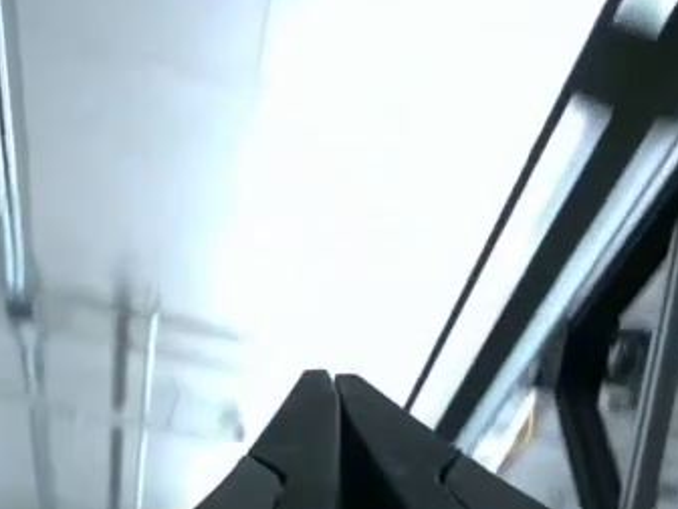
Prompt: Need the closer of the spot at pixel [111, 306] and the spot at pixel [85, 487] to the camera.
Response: The spot at pixel [111, 306].

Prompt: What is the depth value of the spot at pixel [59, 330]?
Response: 244 centimeters.

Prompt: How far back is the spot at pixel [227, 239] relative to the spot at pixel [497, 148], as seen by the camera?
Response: 29 centimeters.

